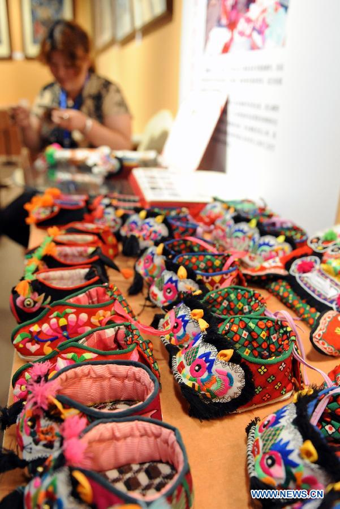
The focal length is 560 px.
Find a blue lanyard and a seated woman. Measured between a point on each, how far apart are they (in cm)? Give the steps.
Blue lanyard: pixel (74, 107), depth ≈ 276.9 cm
Seated woman: pixel (74, 98), depth ≈ 278.4 cm
Offset in the image plane ≈ 5.1 cm
Depth offset = 278.4 - 276.9 = 1.5 cm
Total distance = √(offset in the image plane² + depth offset²) = √(5.1² + 1.5²) = 5.3 cm
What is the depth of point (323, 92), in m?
1.564
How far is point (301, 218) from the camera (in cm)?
174.5
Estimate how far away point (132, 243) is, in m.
1.685
